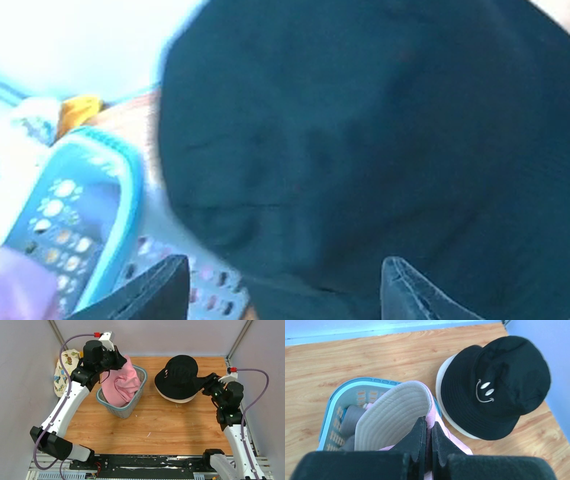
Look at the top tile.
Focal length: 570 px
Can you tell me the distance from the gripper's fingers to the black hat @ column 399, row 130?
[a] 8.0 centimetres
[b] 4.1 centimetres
a

